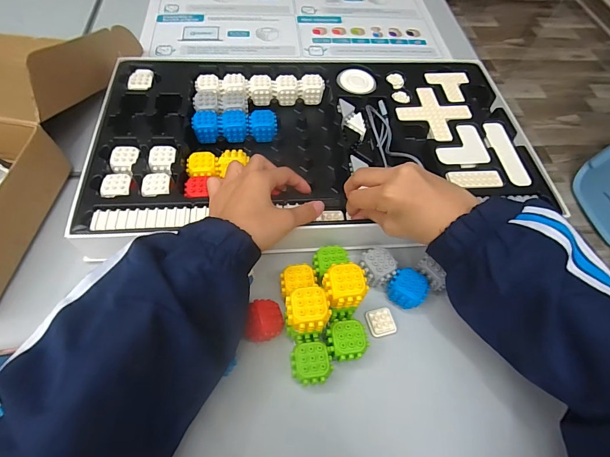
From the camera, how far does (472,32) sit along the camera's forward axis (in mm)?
1851

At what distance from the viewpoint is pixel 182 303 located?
0.243 meters

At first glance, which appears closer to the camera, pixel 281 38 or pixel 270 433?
pixel 270 433

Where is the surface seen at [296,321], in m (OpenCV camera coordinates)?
(-0.008, 0.077, 0.277)

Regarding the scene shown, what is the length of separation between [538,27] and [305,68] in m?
2.266

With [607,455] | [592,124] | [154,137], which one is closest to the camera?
[607,455]

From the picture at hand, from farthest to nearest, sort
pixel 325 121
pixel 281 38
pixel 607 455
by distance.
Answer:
pixel 281 38 > pixel 325 121 > pixel 607 455

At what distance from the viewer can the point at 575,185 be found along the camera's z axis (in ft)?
4.399

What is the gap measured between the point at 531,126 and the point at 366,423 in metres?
1.758

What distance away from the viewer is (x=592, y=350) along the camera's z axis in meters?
0.234

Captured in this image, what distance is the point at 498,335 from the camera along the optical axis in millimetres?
290

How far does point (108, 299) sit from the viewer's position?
0.788 feet

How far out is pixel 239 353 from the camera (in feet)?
1.076

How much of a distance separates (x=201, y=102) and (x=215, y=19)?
26.5cm

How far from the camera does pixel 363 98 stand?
0.478 m

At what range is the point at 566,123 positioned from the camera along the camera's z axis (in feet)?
4.838

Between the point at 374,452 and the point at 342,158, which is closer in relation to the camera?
the point at 374,452

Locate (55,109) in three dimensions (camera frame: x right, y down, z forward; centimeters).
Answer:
(-29.6, -14.1, 39.5)

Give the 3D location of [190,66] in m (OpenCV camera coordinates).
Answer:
(-0.163, -0.230, 0.480)

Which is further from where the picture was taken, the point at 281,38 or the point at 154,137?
the point at 281,38

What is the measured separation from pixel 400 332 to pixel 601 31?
2.389 meters

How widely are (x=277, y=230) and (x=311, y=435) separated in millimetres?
191

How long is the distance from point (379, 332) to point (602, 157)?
1389mm
